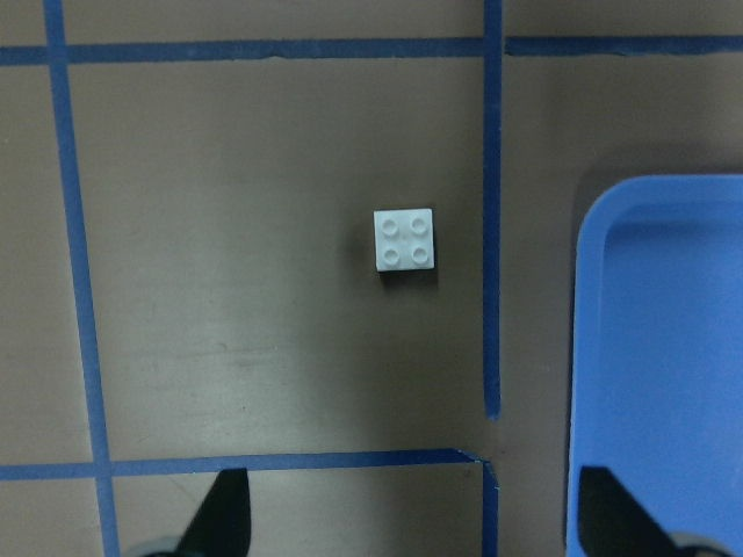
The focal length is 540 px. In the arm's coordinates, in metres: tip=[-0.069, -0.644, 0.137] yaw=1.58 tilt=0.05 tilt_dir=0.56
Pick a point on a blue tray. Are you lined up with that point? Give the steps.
Blue tray: at (656, 417)
Going straight down, the gripper lands at: (388, 339)
Gap right in the picture ≈ 0.157 m
Gap up in the picture ≈ -0.048 m
Picture right, in the arm's axes = (cos(yaw), sin(yaw)) = (cos(1.58), sin(1.58)) = (-0.009, 1.000)
Picture up, in the arm's axes = (-sin(yaw), cos(yaw)) = (-1.000, -0.009)
Move = gap right * picture right + gap up * picture up = 0.157 * (-0.009, 1.000) + (-0.048) * (-1.000, -0.009) = (0.047, 0.157) m
Target = tip + move = (-0.069, -0.644) + (0.047, 0.157) = (-0.022, -0.487) m
Distance to move = sqrt(0.047^2 + 0.157^2) = 0.164 m
Lined up (within 0.02 m)? 0.164 >= 0.02, so no
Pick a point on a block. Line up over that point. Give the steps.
Block: at (403, 232)
Going straight down, the gripper lands at: (388, 339)
Gap right in the picture ≈ 0.009 m
Gap up in the picture ≈ 0.062 m
Picture right, in the arm's axes = (cos(yaw), sin(yaw)) = (cos(1.58), sin(1.58)) = (-0.009, 1.000)
Picture up, in the arm's axes = (-sin(yaw), cos(yaw)) = (-1.000, -0.009)
Move = gap right * picture right + gap up * picture up = 0.009 * (-0.009, 1.000) + 0.062 * (-1.000, -0.009) = (-0.062, 0.008) m
Target = tip + move = (-0.069, -0.644) + (-0.062, 0.008) = (-0.131, -0.636) m
Distance to move = sqrt((-0.062)^2 + 0.008^2) = 0.063 m
Lined up before the move (within 0.02 m)? 0.063 >= 0.02, so no
